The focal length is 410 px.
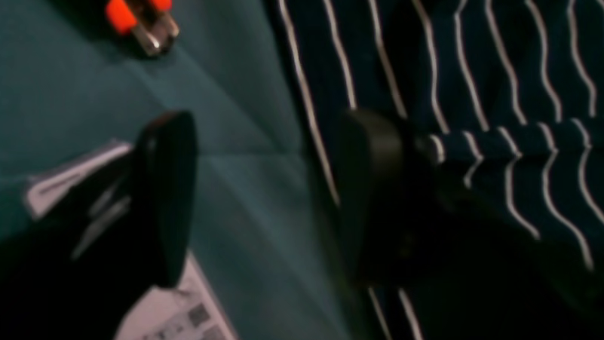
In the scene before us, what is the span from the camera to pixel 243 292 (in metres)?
0.197

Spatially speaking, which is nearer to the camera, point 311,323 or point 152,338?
point 152,338

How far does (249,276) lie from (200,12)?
0.446 ft

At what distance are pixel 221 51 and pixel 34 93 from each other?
9.0cm

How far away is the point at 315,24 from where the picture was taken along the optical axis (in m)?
0.227

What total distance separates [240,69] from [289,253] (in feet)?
0.320

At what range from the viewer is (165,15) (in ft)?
0.654

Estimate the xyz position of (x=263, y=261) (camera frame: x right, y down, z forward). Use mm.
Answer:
(-19, 46, 202)

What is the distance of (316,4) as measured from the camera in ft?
0.749

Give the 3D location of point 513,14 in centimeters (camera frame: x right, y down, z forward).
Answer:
(13.2, -9.7, 26.4)

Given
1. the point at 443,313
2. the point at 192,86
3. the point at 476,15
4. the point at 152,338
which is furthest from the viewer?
the point at 476,15

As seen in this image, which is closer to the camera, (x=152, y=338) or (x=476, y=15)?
(x=152, y=338)

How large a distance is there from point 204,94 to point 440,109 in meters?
0.132

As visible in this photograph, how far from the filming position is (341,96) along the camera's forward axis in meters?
0.225

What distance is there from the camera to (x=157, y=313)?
17.1cm

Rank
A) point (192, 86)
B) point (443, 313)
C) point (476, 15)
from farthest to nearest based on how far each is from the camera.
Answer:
1. point (476, 15)
2. point (192, 86)
3. point (443, 313)

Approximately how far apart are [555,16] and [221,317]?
27.5cm

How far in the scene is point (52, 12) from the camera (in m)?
0.188

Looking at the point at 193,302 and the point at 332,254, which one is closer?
the point at 193,302

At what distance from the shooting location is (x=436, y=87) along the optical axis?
23.9cm

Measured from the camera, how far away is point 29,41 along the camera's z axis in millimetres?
184

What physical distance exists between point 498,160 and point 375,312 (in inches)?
4.42

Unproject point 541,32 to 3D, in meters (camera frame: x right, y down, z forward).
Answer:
(0.152, -0.087, 0.268)
